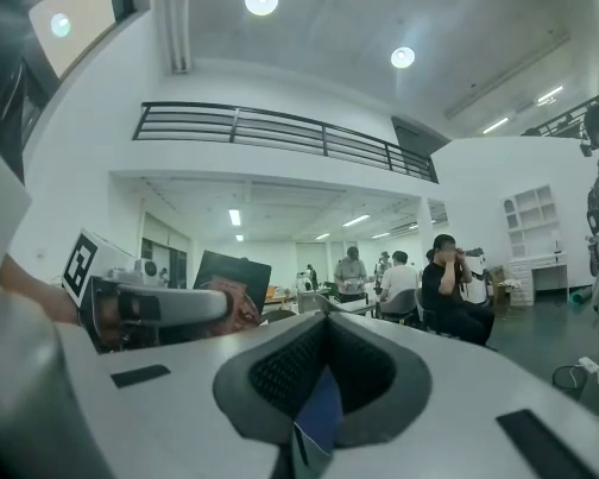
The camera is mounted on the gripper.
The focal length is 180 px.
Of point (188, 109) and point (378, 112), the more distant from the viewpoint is point (378, 112).
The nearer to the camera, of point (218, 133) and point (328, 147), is point (218, 133).
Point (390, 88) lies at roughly 13 ft from the camera.
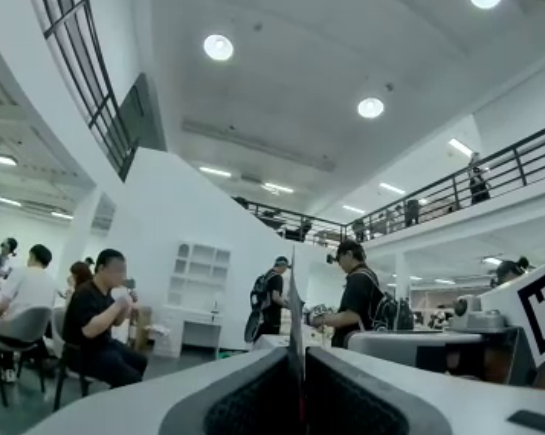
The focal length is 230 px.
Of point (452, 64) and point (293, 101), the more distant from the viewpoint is point (293, 101).
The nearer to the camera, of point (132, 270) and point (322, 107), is point (132, 270).
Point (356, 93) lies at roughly 19 ft from the camera.
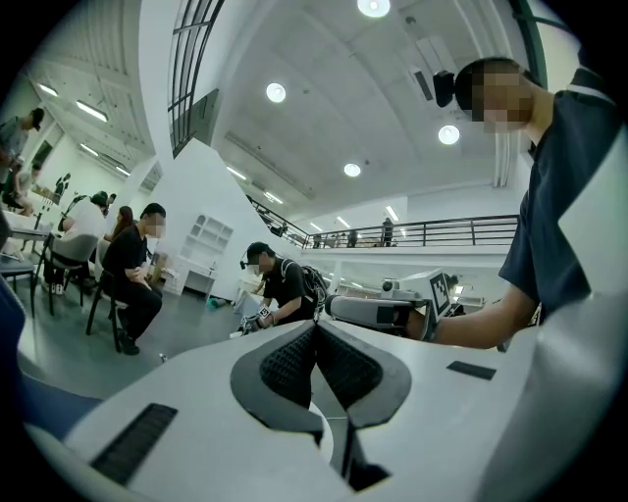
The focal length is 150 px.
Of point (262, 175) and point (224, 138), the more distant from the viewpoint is point (262, 175).
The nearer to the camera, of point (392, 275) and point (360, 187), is point (392, 275).
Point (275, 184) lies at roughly 28 ft from the camera.
